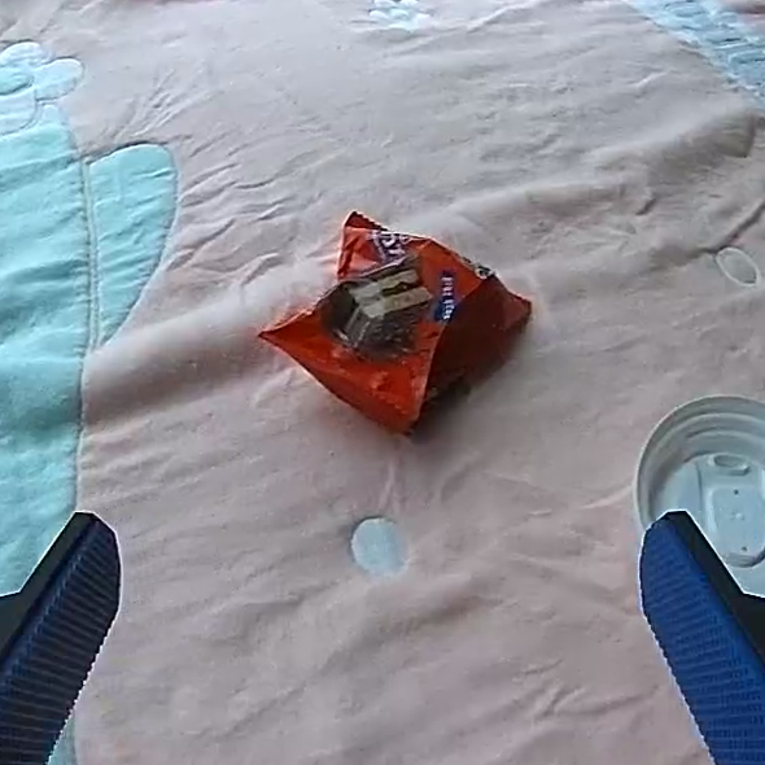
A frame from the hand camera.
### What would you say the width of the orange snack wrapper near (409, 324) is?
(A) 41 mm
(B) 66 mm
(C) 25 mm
B

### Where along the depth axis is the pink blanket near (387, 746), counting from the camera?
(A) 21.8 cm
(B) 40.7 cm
A

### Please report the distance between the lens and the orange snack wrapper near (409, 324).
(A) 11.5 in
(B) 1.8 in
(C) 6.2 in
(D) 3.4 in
A

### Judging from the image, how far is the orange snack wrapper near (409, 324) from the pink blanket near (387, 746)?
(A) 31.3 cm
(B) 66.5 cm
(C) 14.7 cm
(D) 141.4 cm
C

